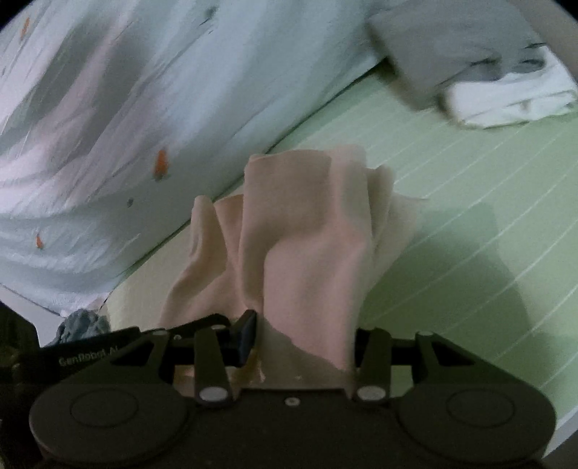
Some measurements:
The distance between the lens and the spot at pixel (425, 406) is 47 millimetres.
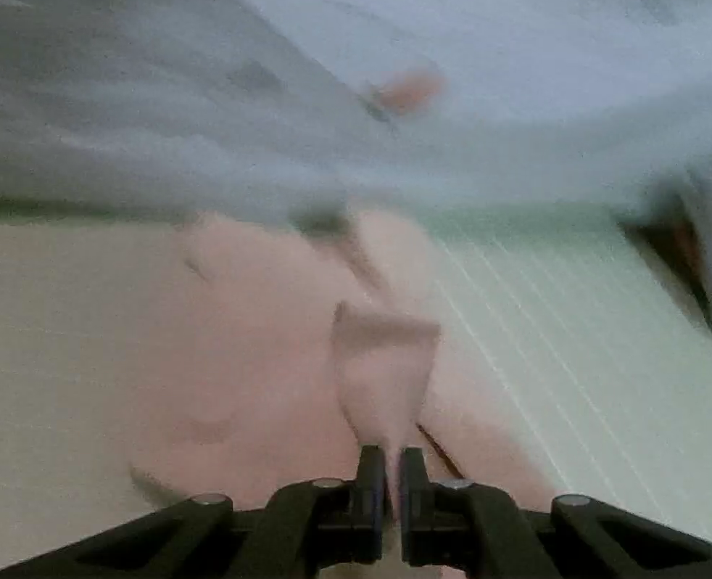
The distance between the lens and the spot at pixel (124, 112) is 365 millimetres.
